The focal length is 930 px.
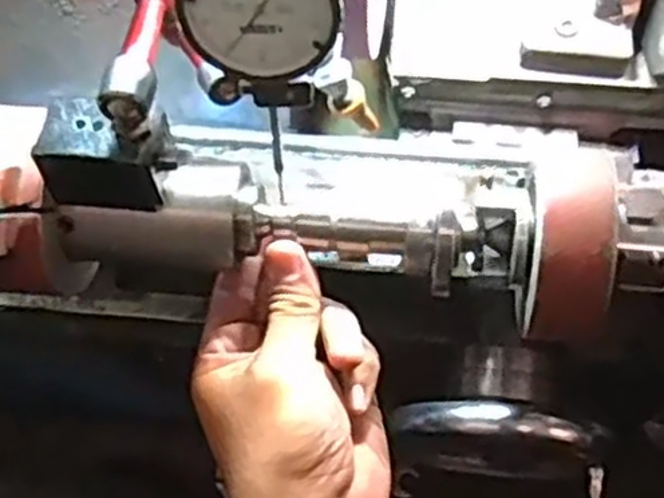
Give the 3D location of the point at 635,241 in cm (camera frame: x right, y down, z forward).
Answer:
(12.5, -0.3, 37.9)

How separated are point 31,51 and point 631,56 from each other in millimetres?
355

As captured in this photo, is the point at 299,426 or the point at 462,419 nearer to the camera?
the point at 299,426

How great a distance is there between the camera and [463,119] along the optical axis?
1.890ft

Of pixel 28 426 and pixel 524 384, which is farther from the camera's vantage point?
pixel 28 426

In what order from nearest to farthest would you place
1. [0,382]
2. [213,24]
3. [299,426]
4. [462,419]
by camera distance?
[213,24]
[299,426]
[462,419]
[0,382]

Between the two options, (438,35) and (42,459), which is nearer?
(438,35)

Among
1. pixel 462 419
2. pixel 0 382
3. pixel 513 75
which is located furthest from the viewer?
pixel 0 382

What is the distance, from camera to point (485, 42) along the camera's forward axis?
1.762ft

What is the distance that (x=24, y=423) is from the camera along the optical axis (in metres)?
1.021

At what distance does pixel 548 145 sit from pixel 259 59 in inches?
11.43

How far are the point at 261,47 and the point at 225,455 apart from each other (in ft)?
0.552

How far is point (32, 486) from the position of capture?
3.353 ft

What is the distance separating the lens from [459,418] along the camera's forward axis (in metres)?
0.480

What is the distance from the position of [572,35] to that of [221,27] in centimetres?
25.4

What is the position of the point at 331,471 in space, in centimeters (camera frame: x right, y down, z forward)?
(0.0, 9.1, 37.9)

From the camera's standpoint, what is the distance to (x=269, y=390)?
38.2 centimetres

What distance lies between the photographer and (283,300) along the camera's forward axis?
0.402 m

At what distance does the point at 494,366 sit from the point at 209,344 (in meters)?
0.173

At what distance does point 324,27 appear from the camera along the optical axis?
322 mm

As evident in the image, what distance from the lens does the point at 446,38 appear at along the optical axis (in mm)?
546

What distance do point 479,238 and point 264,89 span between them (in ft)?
0.374

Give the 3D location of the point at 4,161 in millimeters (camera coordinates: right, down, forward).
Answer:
(-131, -35, 378)
